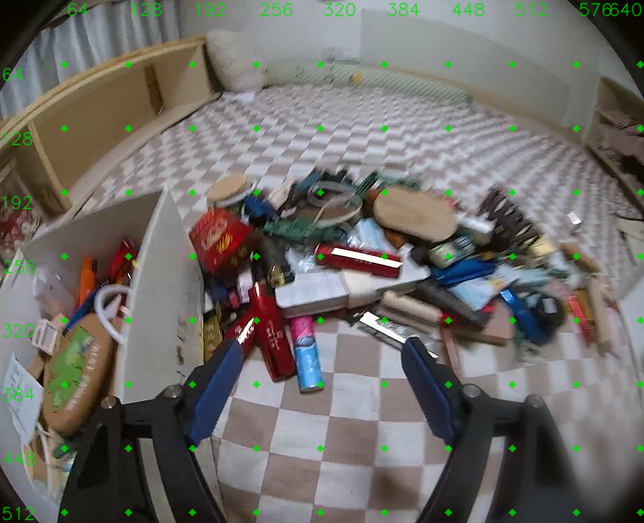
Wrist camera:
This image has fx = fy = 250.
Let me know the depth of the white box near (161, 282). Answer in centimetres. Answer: about 14.1cm
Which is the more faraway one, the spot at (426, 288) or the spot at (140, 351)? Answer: the spot at (426, 288)
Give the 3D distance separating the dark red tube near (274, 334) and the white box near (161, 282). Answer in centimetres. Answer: about 9.8cm
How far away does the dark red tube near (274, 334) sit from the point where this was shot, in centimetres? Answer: about 19.6cm
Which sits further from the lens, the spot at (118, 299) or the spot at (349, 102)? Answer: the spot at (349, 102)
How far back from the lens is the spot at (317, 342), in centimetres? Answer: about 21.4cm
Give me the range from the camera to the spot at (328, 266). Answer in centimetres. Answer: about 23.1cm
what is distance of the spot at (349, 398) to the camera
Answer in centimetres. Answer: about 18.0cm
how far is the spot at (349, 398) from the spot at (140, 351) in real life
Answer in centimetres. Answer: about 15.3cm
